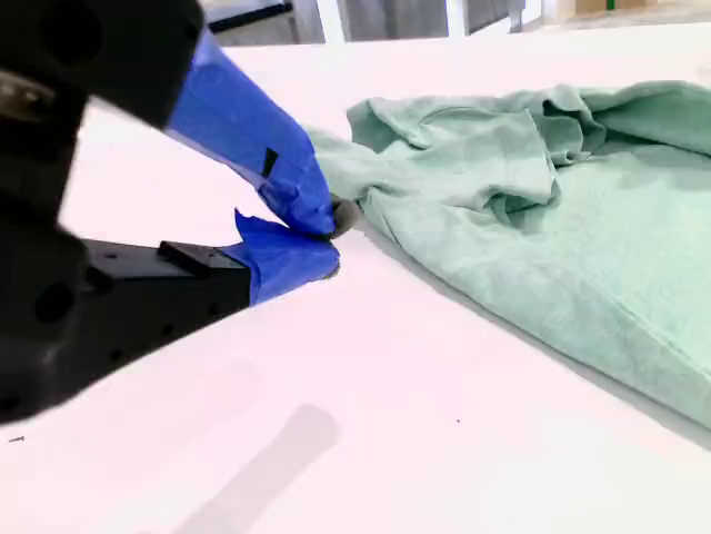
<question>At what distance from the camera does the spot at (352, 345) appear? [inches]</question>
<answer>Maybe 7.0 inches.</answer>
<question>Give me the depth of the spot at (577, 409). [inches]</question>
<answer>Roughly 5.5 inches.</answer>
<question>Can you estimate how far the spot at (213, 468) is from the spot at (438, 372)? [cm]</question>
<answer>That's roughly 7.4 centimeters.</answer>
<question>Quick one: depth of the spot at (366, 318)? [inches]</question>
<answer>Around 7.5 inches.</answer>
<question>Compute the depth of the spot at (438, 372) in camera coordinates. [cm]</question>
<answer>Roughly 15.9 centimeters from the viewpoint.</answer>
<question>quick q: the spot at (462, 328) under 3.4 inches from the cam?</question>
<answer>no</answer>
